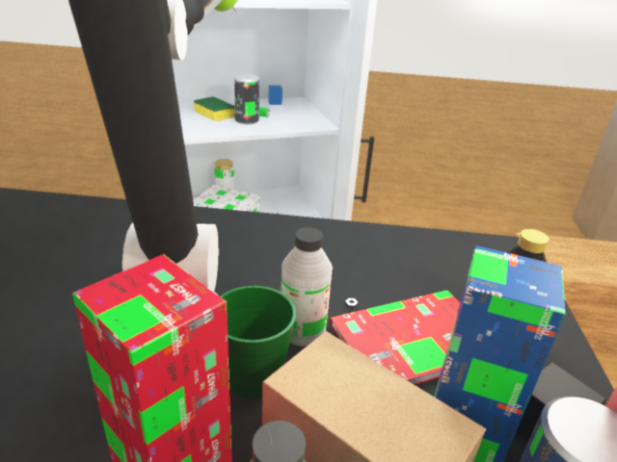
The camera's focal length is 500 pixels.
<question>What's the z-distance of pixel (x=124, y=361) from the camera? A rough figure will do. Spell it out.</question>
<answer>thirty-one centimetres</answer>
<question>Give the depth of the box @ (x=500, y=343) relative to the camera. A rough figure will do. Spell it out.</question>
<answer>thirty-nine centimetres</answer>
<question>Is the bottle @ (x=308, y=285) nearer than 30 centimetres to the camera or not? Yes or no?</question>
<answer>no</answer>
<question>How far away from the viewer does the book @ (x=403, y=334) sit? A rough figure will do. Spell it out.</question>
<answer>sixty-one centimetres</answer>
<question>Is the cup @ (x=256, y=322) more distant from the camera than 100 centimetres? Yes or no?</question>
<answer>no</answer>
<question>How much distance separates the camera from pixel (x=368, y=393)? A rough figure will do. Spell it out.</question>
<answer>forty-four centimetres</answer>
